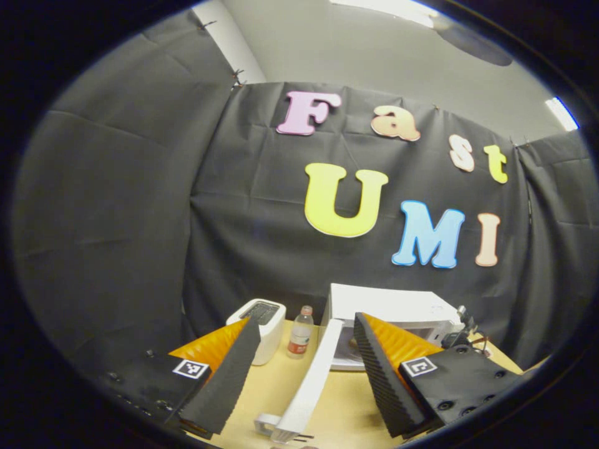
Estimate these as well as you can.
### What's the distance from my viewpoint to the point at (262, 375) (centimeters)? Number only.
41.9

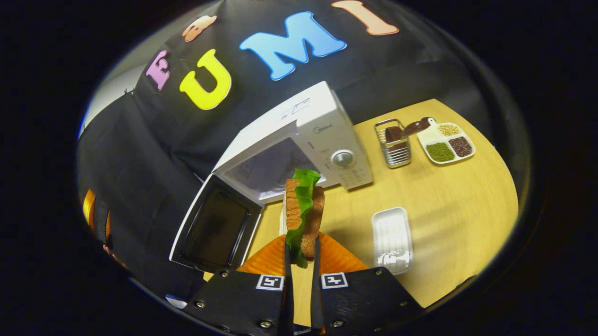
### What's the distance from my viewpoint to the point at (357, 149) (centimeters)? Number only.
29.4

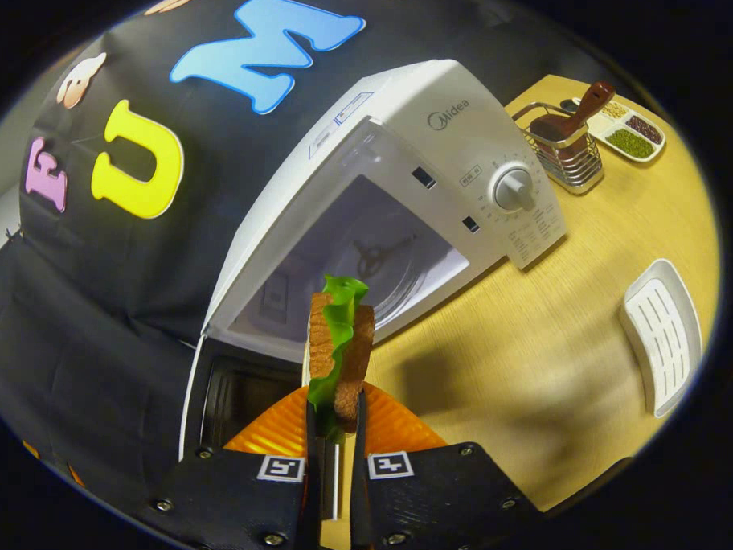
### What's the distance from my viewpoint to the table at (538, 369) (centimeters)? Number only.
21.7

